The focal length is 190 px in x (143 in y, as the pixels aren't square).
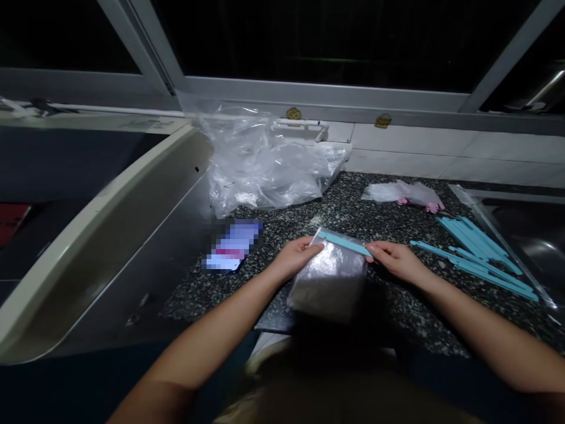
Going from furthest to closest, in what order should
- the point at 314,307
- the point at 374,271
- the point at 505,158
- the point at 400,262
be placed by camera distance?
the point at 505,158 > the point at 374,271 > the point at 314,307 > the point at 400,262

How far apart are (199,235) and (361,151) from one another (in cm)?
56.3

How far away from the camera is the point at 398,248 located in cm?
27.5

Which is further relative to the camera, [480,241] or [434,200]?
[434,200]

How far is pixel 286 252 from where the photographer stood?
1.022 feet

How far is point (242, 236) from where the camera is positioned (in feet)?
1.432

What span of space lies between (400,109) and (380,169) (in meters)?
0.232

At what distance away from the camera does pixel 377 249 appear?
293 mm

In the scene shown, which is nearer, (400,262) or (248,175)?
(400,262)

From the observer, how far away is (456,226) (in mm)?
408

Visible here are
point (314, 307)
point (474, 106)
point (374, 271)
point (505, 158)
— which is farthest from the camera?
point (505, 158)

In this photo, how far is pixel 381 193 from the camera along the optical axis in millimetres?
512

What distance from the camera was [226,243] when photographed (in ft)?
1.398

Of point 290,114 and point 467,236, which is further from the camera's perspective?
point 290,114

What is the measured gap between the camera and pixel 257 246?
430 millimetres

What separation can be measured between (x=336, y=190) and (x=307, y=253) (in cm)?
34.0

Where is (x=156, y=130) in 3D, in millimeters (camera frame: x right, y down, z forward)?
(-259, -227, 429)

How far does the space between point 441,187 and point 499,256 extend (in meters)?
0.318

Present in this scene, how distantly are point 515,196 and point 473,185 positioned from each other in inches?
4.70

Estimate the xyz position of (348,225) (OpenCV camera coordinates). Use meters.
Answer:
(0.167, 0.046, 0.449)

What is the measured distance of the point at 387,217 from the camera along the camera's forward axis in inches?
18.09

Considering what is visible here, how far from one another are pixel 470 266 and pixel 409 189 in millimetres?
273

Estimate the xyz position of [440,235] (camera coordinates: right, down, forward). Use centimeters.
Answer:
(38.7, 7.7, 40.4)
